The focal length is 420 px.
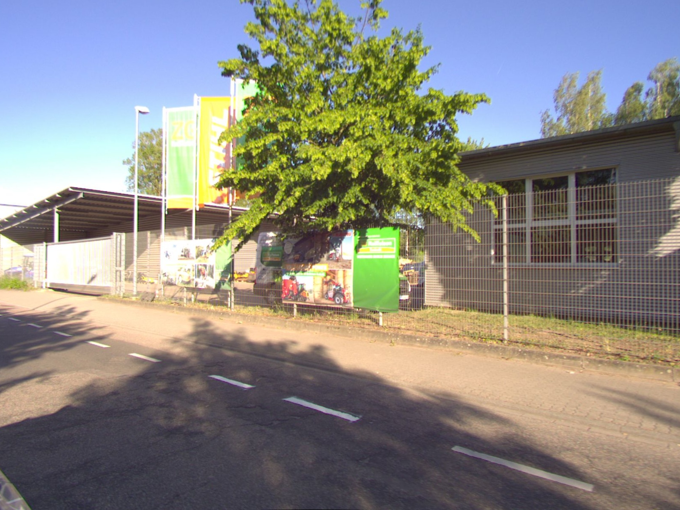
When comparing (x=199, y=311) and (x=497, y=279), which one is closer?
(x=497, y=279)

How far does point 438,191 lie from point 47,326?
35.5 feet

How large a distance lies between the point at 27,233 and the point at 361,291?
40886 millimetres

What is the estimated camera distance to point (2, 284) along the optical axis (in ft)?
87.4

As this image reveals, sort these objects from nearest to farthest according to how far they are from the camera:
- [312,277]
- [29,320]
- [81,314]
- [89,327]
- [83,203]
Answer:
1. [312,277]
2. [89,327]
3. [29,320]
4. [81,314]
5. [83,203]

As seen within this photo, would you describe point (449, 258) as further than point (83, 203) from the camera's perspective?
No

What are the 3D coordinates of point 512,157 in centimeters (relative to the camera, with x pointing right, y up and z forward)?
(463, 256, 1169)

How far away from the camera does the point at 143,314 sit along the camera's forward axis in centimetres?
1331

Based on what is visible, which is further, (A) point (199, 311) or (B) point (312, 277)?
(A) point (199, 311)

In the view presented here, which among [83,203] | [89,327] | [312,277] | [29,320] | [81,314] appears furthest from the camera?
[83,203]

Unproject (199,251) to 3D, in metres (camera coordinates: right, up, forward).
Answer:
(-4.37, 0.11, 13.02)

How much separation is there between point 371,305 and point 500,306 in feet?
15.3

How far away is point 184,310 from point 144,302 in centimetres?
241

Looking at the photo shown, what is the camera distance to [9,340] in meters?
8.73

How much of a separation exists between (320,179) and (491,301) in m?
6.47

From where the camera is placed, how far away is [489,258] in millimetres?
12031

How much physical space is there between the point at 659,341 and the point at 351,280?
5679 mm

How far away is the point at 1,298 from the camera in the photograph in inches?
800

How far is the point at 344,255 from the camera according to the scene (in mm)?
9473

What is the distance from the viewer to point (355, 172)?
698 cm

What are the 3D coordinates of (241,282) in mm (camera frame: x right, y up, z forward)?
(-2750, -748, 11685)

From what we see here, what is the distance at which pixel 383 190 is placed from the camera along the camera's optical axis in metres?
8.65

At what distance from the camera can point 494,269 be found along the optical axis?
39.0 feet
